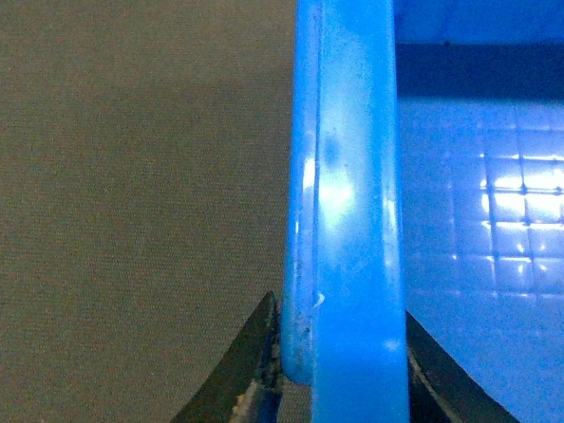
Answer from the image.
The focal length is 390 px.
Operator: Say the depth of point (27, 360). (Unit: mm)
Robot: 222 millimeters
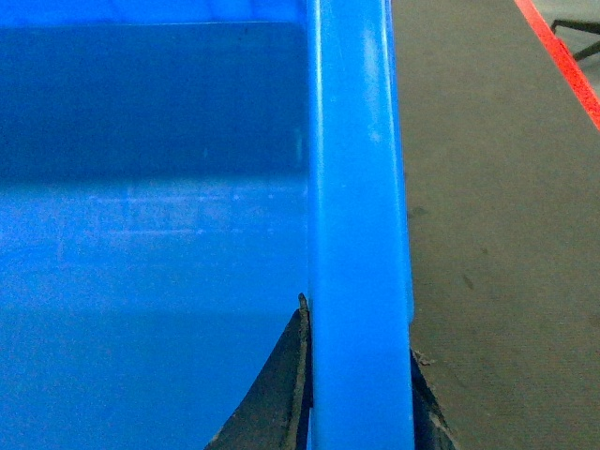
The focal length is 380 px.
Operator: Say the depth of point (234, 47). (Unit: mm)
Robot: 249 millimeters
